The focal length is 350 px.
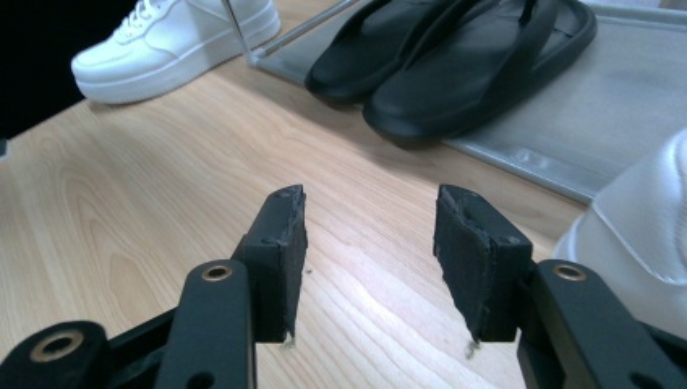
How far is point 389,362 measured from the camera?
19.1cm

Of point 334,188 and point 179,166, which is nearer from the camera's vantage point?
point 334,188

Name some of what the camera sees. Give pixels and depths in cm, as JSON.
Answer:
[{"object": "light wooden table", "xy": [122, 211], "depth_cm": 31.8}]

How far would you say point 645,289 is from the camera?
126 mm

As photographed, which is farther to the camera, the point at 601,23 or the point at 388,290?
the point at 601,23

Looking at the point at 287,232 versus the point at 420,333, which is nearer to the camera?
the point at 287,232

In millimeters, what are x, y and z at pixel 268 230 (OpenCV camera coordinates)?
(-16, 8, 76)

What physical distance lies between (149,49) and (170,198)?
0.228 m

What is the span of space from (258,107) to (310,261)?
213mm

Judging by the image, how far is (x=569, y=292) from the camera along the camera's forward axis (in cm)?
6.3

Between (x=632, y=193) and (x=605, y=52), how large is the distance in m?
0.271

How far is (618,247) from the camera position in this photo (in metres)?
0.135

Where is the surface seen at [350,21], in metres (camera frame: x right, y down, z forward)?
(0.009, -0.186, 0.379)

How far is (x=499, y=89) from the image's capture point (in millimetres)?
271

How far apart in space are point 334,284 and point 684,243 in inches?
6.64

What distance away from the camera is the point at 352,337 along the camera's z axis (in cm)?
20.4

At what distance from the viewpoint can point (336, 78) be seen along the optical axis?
323 millimetres

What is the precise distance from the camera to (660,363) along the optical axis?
4.9cm
